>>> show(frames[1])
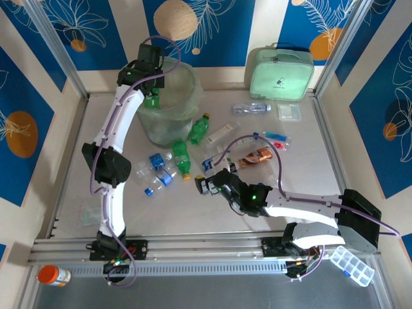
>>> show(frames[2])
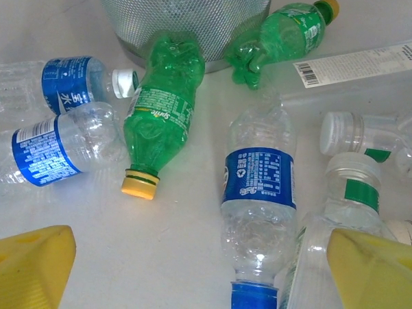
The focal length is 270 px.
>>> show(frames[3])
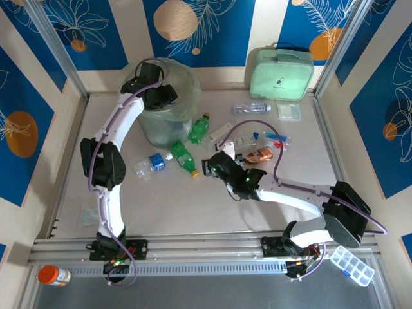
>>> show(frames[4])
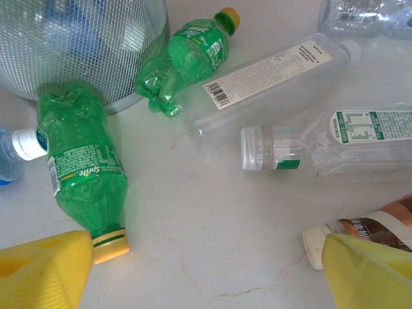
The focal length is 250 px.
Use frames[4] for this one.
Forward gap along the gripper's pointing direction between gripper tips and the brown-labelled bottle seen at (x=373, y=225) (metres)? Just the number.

0.074

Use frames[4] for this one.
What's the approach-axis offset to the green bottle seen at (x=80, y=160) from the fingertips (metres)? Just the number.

0.113

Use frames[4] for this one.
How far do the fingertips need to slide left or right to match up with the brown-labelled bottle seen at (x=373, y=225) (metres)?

0.123 to the right

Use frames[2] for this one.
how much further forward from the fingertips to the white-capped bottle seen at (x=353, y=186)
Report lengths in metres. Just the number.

0.096

